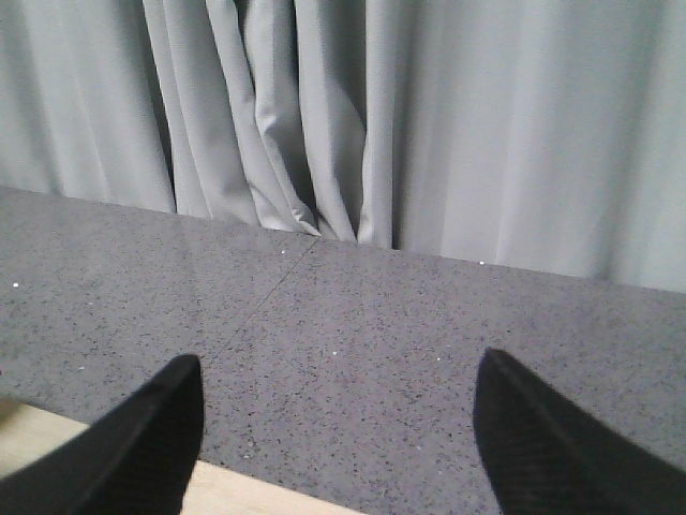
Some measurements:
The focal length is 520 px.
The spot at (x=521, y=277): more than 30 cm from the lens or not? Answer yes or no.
Yes.

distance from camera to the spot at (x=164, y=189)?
About 67.1 cm.

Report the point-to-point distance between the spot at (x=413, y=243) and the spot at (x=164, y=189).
About 32.4 cm.

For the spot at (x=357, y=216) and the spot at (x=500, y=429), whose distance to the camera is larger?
The spot at (x=357, y=216).

